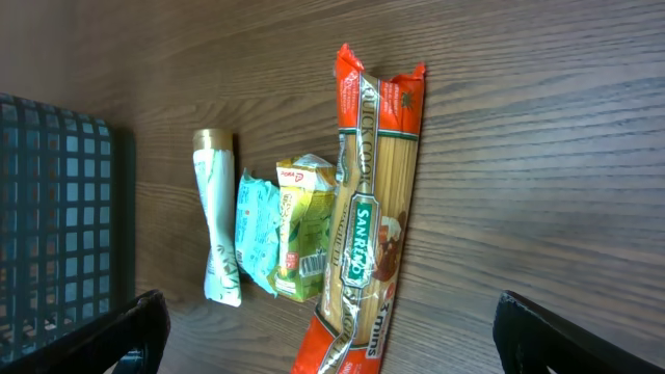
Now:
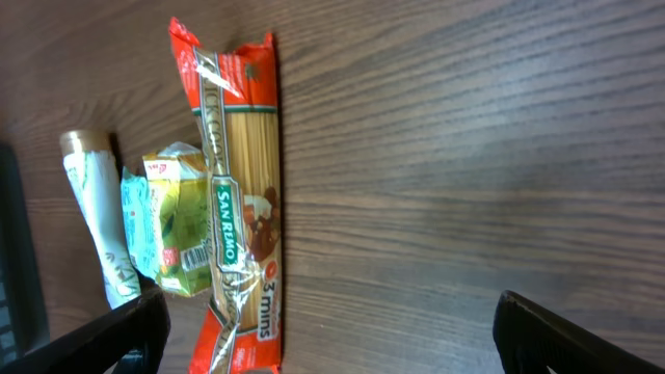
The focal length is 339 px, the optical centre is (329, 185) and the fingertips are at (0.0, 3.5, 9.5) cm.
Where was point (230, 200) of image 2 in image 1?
[368, 218]
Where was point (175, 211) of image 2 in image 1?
[301, 218]
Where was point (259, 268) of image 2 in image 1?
[381, 287]
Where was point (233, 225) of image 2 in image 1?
[365, 243]
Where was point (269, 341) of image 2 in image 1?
[373, 360]
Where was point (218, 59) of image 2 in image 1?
[380, 86]
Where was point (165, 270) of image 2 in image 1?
[284, 273]
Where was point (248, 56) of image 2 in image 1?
[404, 85]
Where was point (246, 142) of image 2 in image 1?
[391, 166]
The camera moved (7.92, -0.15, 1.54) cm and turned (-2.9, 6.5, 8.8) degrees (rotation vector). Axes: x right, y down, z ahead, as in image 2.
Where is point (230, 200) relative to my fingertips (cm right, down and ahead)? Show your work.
Same point in image 1: (368, 218)
Lens distortion: small
Corrected for the turn = (368, 218) rotated by (2.9, -6.5, -8.8) degrees = (333, 197)
Parallax in x = 333 - 230 = 103 px
Pixels from centre = 333 - 329 = 4 px
Depth = (focal length * move right - pixels from centre * move ahead) / parallax = (339 * 7.92 - 4 * 1.54) / 103 = (2684.88 - 6.16) / 103 = 2678.72 / 103 = 26.0 cm
Right of the camera = (x - centre x) * depth / focal length = (230 - 329) * 26.0 / 339 = -7.6 cm
Down from the camera = (y - centre y) * depth / focal length = (200 - 185) * 26.0 / 339 = 1.2 cm
From the fingertips = (right, down, depth) - fingertips = (-7.6, 1.2, 26.0) - (0.0, 3.5, 9.5) = (-7.6, -2.3, 16.5) cm
Between the fingers? no
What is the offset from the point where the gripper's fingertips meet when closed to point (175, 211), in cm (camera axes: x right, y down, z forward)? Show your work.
Same point in image 1: (301, 218)
Lens distortion: small
Corrected for the turn = (301, 218) rotated by (2.9, -6.5, -8.8) degrees = (266, 208)
Parallax in x = 266 - 175 = 91 px
Pixels from centre = 266 - 329 = -63 px
Depth = (focal length * move right - pixels from centre * move ahead) / parallax = (339 * 7.92 - (-63) * 1.54) / 91 = (2684.88 - (-97.02)) / 91 = 2781.9 / 91 = 30.6 cm
Right of the camera ≈ -14.0 cm
Down from the camera ≈ 2.3 cm
From the fingertips = (right, down, depth) - fingertips = (-14.0, 2.3, 30.6) - (0.0, 3.5, 9.5) = (-14.0, -1.2, 21.1) cm
Between the fingers? no
